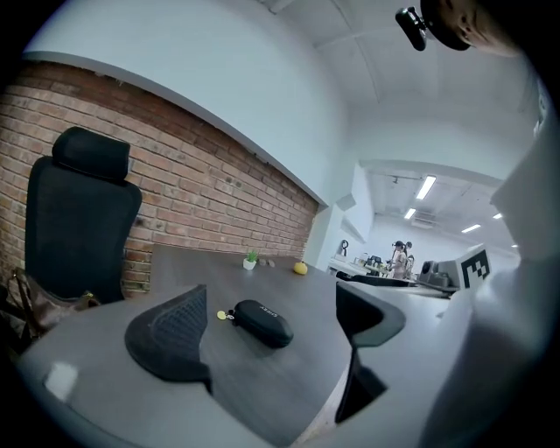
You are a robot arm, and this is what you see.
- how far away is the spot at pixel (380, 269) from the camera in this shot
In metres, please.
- 2.78 m
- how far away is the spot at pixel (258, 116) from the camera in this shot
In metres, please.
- 0.63 m
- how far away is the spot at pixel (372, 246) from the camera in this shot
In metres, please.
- 4.68 m
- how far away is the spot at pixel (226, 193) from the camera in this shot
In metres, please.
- 0.74 m
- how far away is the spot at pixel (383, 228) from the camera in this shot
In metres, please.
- 4.58 m
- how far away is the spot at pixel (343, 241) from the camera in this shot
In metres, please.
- 2.69 m
